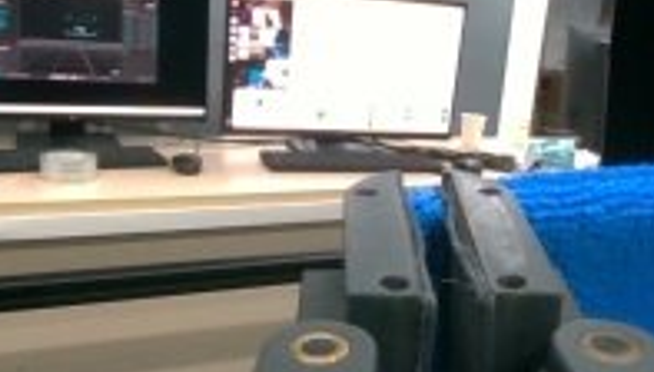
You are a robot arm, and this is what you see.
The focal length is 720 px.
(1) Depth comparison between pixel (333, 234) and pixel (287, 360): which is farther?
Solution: pixel (333, 234)
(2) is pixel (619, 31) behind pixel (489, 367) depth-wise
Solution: yes
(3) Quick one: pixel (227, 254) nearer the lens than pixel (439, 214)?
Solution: no
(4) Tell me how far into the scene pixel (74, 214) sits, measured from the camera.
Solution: 3.9 ft
